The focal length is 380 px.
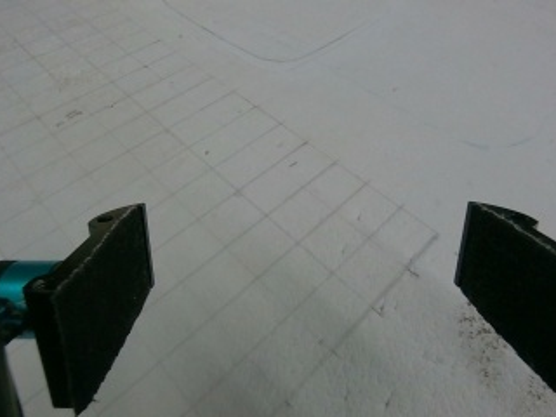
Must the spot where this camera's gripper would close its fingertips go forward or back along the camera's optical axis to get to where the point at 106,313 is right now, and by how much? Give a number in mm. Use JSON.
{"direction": "back", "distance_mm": 37}

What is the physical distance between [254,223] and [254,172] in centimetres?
3.0

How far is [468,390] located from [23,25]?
0.34m

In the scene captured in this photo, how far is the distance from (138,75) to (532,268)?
0.741ft

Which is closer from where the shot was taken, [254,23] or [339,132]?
[339,132]

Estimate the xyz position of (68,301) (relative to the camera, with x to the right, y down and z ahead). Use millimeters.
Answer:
(-35, 16, 62)

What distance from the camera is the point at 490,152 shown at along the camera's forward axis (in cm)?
20.0

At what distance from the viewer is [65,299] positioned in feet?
0.20

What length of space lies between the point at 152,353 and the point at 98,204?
0.08 m

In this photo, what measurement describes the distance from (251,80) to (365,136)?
3.11 inches

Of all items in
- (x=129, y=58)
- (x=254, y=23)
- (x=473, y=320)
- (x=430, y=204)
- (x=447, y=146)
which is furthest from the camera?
(x=254, y=23)

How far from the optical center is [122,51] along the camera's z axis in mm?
245

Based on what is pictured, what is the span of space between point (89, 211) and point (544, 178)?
0.720 ft

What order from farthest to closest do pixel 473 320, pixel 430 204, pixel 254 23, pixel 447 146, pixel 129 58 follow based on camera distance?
pixel 254 23
pixel 129 58
pixel 447 146
pixel 430 204
pixel 473 320

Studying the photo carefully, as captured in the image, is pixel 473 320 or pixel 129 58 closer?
pixel 473 320

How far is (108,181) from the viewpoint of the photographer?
0.591 ft

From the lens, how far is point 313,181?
0.18m

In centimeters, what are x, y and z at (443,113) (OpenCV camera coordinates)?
(9.4, -5.4, 21.7)

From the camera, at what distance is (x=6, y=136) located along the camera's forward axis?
0.20 meters

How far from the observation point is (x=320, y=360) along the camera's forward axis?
134 mm

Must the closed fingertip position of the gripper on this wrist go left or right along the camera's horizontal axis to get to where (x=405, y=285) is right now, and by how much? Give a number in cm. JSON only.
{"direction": "right", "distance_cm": 4.6}

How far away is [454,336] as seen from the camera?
0.14 m

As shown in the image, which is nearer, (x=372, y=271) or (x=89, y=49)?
(x=372, y=271)

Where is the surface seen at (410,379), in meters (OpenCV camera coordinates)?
(0.046, 0.059, 0.131)

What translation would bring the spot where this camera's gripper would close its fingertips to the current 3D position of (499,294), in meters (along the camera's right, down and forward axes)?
(0.046, 0.013, -0.026)

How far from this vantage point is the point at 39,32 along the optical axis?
257 millimetres

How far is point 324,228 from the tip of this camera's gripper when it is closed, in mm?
58
